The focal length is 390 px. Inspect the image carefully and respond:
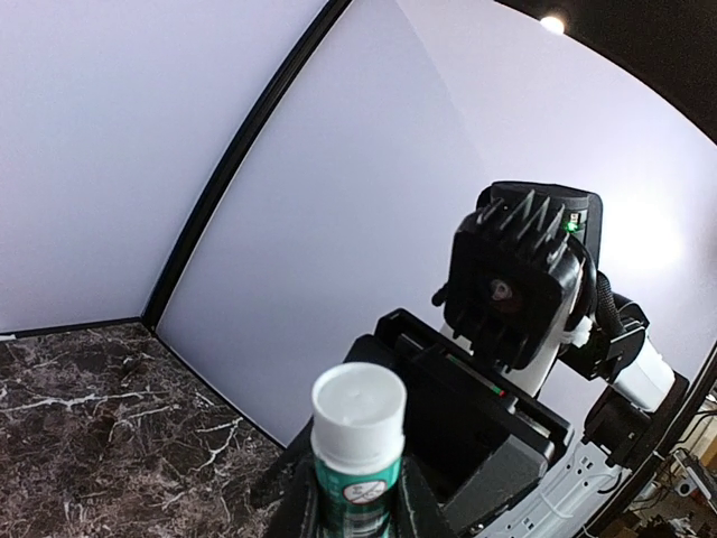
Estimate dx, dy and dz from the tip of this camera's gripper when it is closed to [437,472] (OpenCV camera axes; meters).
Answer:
(0.035, 0.033, 0.055)

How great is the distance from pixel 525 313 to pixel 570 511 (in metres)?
0.43

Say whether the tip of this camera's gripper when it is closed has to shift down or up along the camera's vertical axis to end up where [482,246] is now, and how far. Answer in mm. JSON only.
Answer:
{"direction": "up", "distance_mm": 61}

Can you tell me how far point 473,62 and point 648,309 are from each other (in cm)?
55.2

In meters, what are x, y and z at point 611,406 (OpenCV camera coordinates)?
(0.313, 0.162, 0.366)

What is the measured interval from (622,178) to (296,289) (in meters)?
0.64

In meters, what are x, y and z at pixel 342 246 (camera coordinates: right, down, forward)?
(-0.013, -0.044, 0.690)

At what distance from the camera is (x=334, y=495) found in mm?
74

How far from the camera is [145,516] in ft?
1.12

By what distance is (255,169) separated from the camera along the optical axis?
2.431ft

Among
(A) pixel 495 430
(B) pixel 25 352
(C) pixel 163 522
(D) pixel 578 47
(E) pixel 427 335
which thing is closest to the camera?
(A) pixel 495 430

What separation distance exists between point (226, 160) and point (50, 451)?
61.2cm

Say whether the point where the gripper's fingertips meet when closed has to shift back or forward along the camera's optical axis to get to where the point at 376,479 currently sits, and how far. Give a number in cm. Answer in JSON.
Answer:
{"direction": "back", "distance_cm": 2.1}

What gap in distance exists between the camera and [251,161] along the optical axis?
744 mm

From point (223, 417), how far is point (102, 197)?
421mm

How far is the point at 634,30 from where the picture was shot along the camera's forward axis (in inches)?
59.89

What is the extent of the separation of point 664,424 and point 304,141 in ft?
2.41

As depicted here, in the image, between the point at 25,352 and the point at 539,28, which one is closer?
the point at 25,352

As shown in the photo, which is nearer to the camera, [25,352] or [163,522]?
[163,522]

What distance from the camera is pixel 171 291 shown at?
791mm

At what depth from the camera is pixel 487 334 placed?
116 mm

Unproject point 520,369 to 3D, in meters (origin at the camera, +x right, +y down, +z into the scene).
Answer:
(0.055, 0.032, 0.114)

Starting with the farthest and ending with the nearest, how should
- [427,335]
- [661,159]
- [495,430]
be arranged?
1. [661,159]
2. [427,335]
3. [495,430]

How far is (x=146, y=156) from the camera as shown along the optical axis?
55.5 cm

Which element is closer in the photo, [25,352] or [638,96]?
[25,352]

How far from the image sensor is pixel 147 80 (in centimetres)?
46.5

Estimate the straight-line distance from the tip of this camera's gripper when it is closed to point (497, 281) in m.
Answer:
0.07
